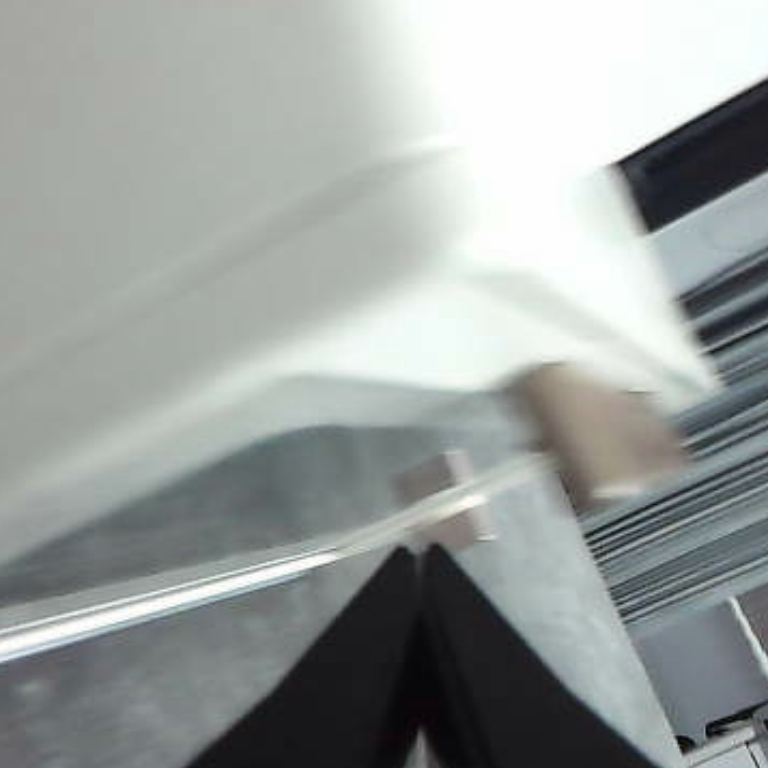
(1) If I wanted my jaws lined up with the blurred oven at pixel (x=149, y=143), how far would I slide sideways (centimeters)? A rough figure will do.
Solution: Left 3 cm
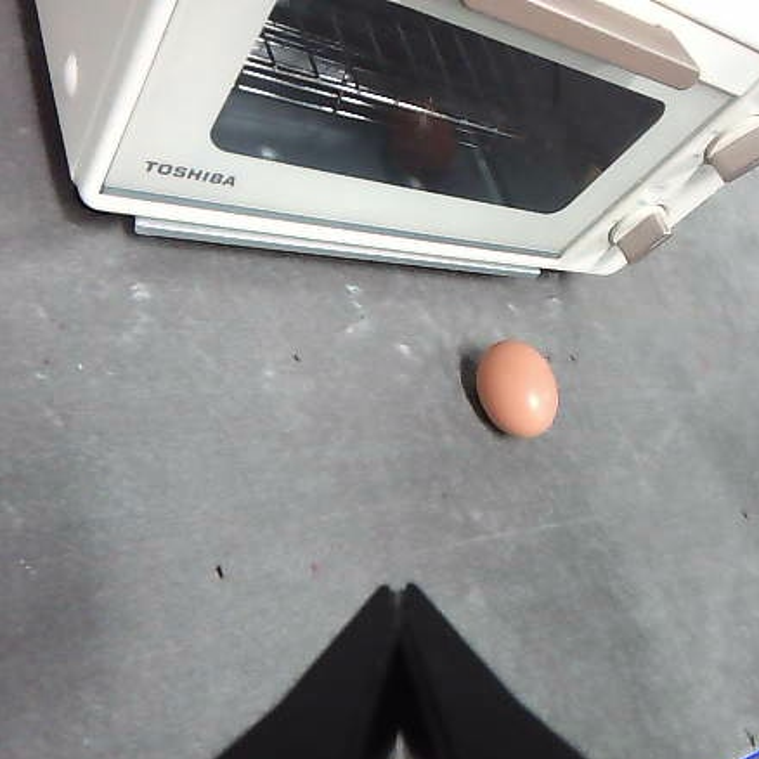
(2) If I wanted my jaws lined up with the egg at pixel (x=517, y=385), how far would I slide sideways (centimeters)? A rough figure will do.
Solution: Right 6 cm
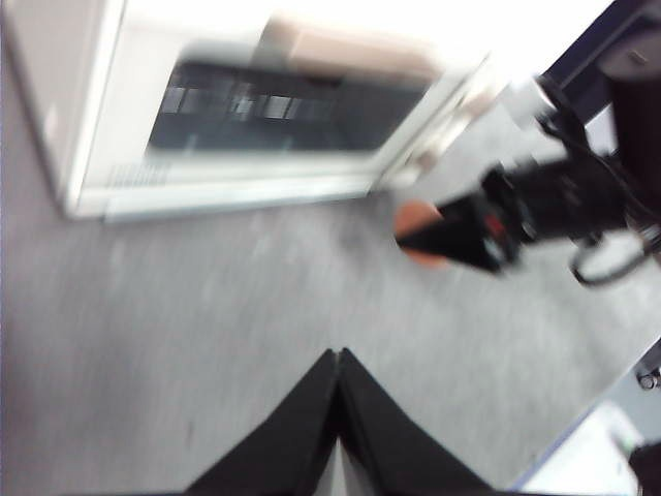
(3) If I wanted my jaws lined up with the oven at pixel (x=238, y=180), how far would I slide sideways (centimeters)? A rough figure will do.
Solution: Left 8 cm
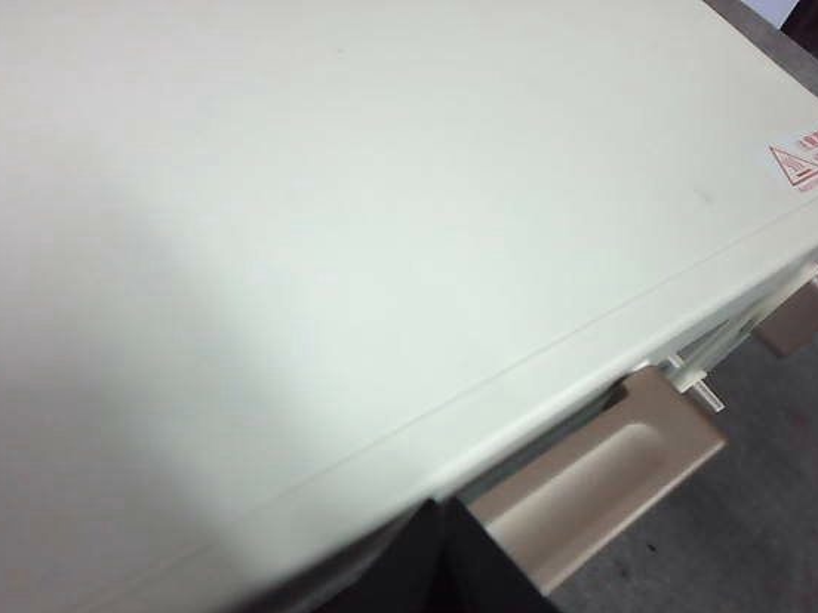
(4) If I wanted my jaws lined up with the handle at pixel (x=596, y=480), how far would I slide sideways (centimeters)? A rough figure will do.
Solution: Right 3 cm
